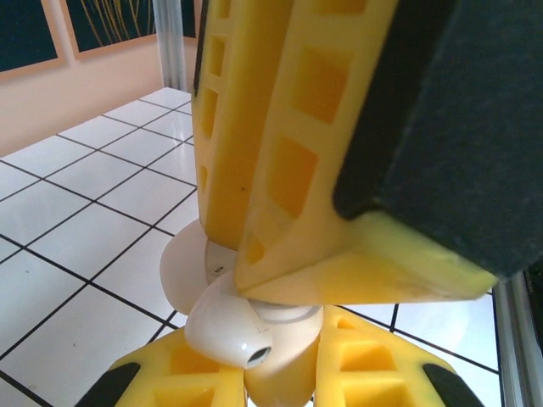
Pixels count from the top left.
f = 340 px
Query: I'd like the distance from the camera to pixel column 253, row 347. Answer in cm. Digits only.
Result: 6
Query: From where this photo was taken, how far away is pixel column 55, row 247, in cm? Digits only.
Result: 38
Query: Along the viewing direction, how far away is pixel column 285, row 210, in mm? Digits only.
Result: 45
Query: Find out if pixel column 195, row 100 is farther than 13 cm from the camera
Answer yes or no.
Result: no
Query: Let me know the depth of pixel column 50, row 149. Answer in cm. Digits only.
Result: 54
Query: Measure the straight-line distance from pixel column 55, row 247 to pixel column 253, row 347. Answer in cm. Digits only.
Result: 41
